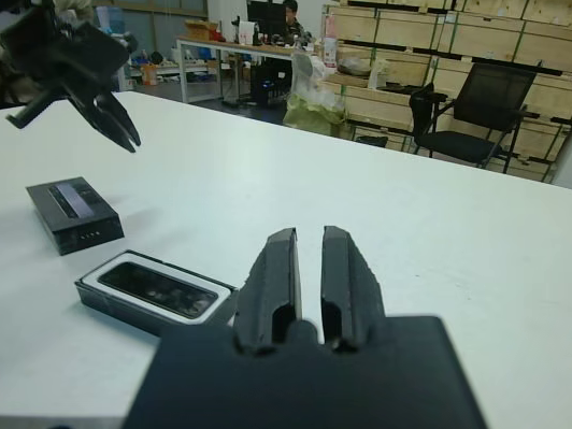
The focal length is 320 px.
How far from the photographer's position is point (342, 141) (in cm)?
67.8

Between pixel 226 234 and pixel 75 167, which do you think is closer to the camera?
pixel 226 234

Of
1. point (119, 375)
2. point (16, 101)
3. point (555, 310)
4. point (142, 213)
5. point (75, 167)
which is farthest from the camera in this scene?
point (16, 101)

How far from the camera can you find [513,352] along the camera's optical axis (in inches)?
8.59

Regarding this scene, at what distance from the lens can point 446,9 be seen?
2369mm

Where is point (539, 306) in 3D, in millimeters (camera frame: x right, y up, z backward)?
(228, -82, -262)

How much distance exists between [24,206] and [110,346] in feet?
0.790

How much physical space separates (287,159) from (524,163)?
2.456m

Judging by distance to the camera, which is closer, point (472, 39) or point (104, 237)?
point (104, 237)

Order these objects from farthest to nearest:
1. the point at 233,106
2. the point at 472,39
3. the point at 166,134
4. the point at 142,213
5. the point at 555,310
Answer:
the point at 233,106 → the point at 472,39 → the point at 166,134 → the point at 142,213 → the point at 555,310

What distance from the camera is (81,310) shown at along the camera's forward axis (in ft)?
0.773

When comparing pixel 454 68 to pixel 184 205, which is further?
pixel 454 68

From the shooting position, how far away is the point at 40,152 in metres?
0.500

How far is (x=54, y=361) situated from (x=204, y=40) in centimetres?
380.6

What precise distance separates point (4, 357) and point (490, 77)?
2.543m

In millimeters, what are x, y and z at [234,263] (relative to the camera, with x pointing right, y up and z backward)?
(-47, -46, -295)

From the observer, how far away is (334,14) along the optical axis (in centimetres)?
275.9

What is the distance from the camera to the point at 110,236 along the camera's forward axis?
31.1 cm

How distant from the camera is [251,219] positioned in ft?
1.214

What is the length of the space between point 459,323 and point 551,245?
0.715 feet

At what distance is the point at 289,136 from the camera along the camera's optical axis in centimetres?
67.7

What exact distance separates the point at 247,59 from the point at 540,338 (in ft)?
14.580

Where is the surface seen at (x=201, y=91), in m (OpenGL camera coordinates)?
(-1.003, 1.460, -4.110)
